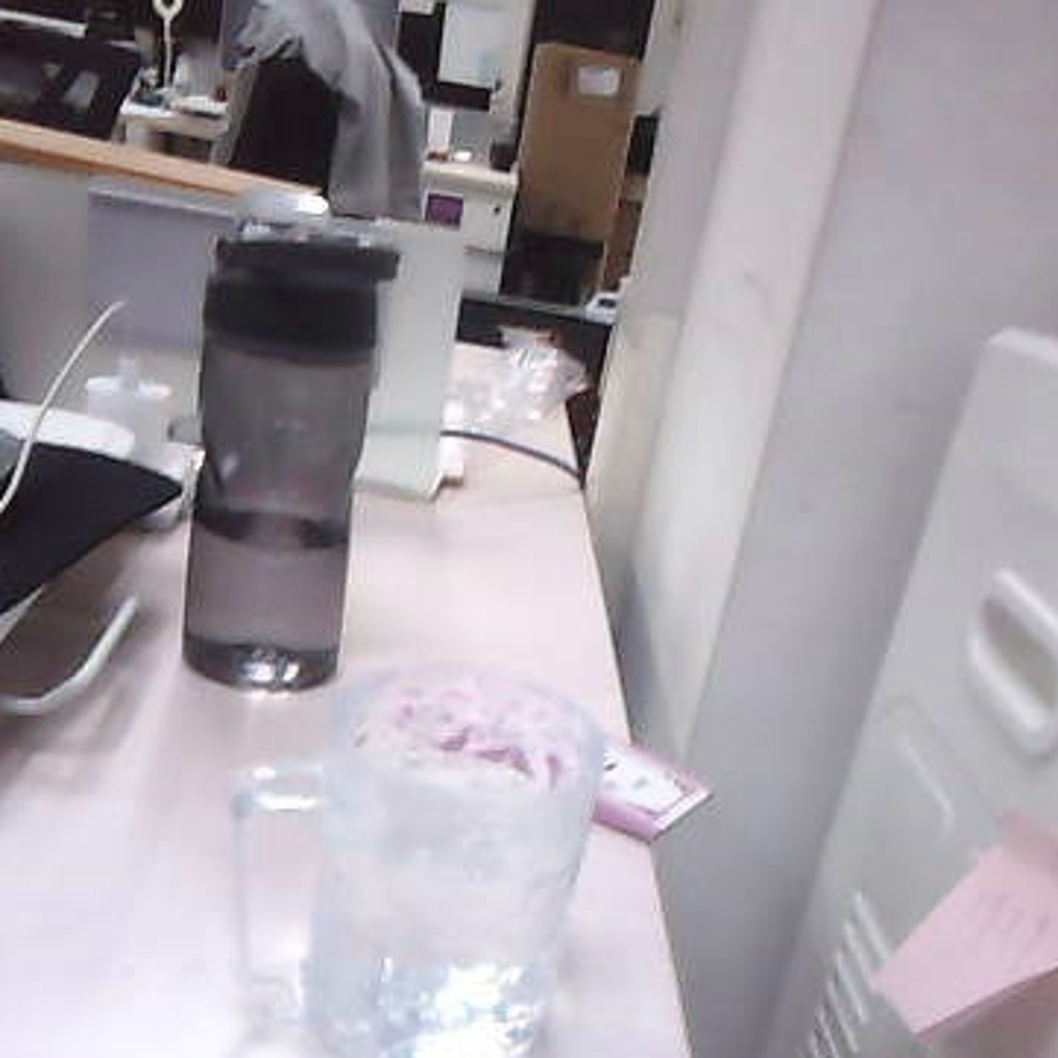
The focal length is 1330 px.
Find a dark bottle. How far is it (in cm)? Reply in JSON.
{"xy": [279, 458], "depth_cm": 54.1}
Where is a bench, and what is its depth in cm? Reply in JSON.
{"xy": [57, 986], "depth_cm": 38.7}
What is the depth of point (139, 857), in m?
0.451
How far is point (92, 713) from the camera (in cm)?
53.7
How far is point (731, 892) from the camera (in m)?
0.637
